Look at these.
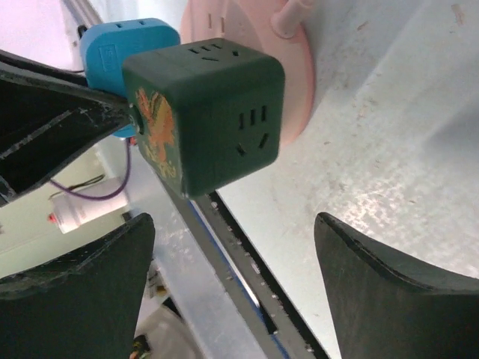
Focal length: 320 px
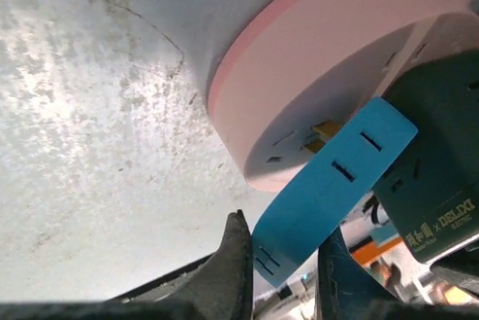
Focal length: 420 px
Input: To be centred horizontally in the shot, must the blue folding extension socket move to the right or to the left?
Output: left
